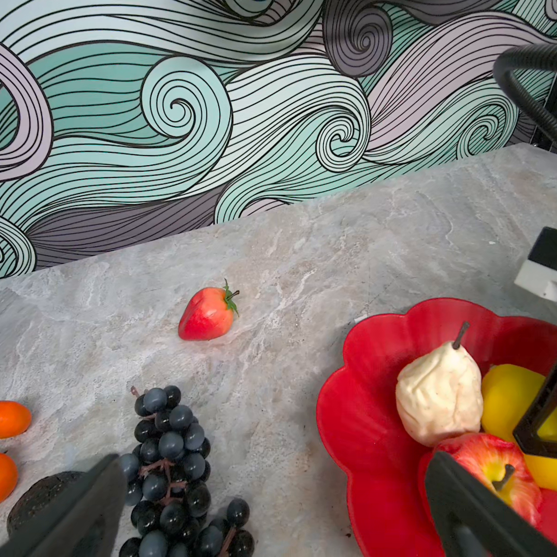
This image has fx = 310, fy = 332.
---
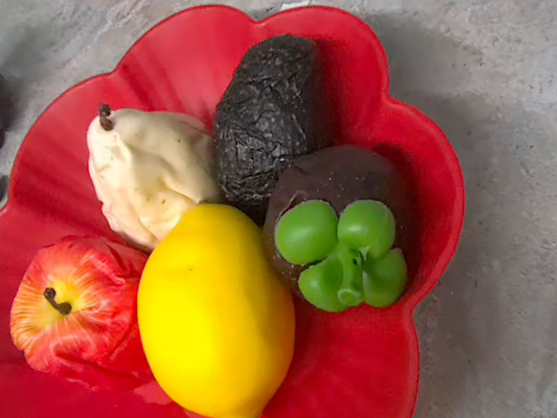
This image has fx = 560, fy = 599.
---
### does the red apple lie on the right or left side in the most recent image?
Left

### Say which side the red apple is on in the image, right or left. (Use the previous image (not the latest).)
Right

